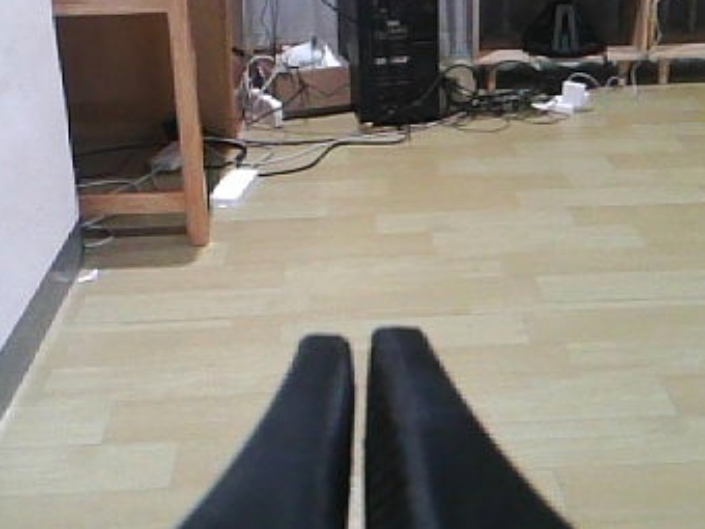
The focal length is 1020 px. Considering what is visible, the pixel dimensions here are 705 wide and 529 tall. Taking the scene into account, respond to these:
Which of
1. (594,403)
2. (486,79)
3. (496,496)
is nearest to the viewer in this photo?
(496,496)

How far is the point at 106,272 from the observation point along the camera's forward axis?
2317 millimetres

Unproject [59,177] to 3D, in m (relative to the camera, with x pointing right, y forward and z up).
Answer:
(-0.612, 2.150, 0.182)

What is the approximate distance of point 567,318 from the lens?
205.8 centimetres

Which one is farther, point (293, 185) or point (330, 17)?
point (330, 17)

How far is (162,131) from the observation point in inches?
120.81

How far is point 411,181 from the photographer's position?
9.026ft

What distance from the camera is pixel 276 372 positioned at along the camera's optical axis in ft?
6.293

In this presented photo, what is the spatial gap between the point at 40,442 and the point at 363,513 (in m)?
1.745

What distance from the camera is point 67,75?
9.837 ft

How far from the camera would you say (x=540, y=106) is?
3.246 metres

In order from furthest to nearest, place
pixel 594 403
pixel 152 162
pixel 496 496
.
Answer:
pixel 152 162 → pixel 594 403 → pixel 496 496

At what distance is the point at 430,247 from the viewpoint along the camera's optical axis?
237.5cm

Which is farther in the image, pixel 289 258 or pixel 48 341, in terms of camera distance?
pixel 289 258

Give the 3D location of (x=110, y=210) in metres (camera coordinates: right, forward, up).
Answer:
(-0.562, 2.404, 0.125)

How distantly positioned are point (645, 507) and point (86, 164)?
1916mm

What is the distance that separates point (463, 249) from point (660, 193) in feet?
2.003

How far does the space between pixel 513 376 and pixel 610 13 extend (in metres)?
2.186

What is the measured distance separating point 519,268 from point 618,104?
125.8 centimetres

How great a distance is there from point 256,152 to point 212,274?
0.793 metres

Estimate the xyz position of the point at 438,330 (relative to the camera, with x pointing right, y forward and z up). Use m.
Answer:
(0.168, 2.033, -0.129)

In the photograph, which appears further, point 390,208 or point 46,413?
point 390,208

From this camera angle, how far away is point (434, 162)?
2.862 m
